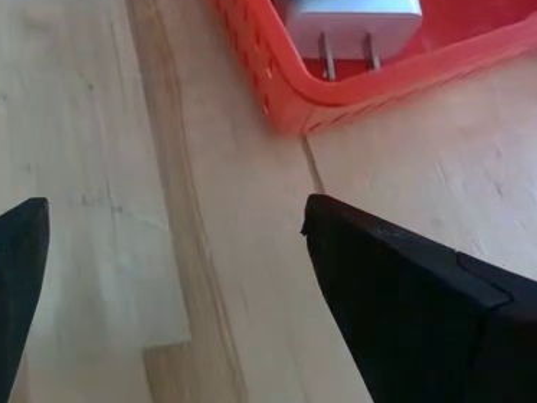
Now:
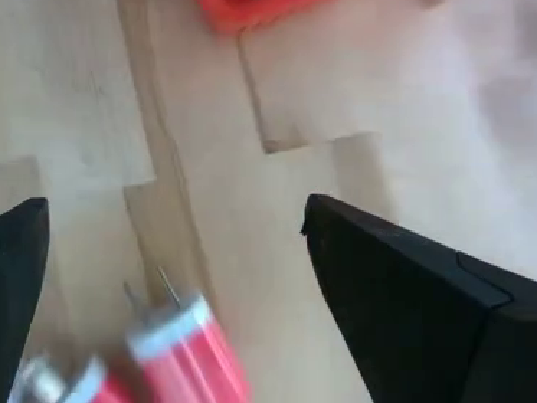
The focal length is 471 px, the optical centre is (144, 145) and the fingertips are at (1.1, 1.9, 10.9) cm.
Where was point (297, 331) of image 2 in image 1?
out of view
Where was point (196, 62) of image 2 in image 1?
[248, 171]
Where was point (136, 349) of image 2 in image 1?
out of view
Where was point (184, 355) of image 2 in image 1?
out of view
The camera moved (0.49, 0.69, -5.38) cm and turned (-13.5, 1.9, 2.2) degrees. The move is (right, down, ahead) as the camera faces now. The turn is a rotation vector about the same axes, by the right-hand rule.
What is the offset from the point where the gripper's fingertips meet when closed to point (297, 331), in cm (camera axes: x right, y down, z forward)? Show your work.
Same point in image 1: out of view, so can't triangulate
Estimated depth ≈ 17.7 cm
Right of the camera = (x − centre x) × depth ÷ focal length = (297 − 144) × 17.7 ÷ 471 = 5.7 cm
Down from the camera = (y − centre y) × depth ÷ focal length = (331 − 145) × 17.7 ÷ 471 = 7.0 cm
From the fingertips = (right, down, depth) − fingertips = (5.7, 7.0, 17.7) − (1.1, 1.9, 10.9) = (4.6, 5.1, 6.8) cm
Between the fingers? no
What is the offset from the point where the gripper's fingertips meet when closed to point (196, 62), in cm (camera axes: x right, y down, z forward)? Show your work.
Same point in image 1: (248, 171)
Lens distortion: small
Corrected for the turn = (248, 171) rotated by (13.5, -1.9, -2.2) degrees = (232, 55)
Parallax in x = 232 − 196 = 36 px
Pixels from centre = 232 − 144 = 88 px
Depth = (focal length × move right − pixels from centre × move ahead) ÷ parallax = (471 × 0.49 − 88 × (-5.38)) ÷ 36 = (230.79 − (-473.44)) ÷ 36 = 704.23 ÷ 36 = 19.6 cm
Right of the camera = (x − centre x) × depth ÷ focal length = (196 − 144) × 19.6 ÷ 471 = 2.2 cm
Down from the camera = (y − centre y) × depth ÷ focal length = (62 − 145) × 19.6 ÷ 471 = -3.5 cm
From the fingertips = (right, down, depth) − fingertips = (2.2, -3.5, 19.6) − (1.1, 1.9, 10.9) = (1.1, -5.4, 8.7) cm
Between the fingers? no
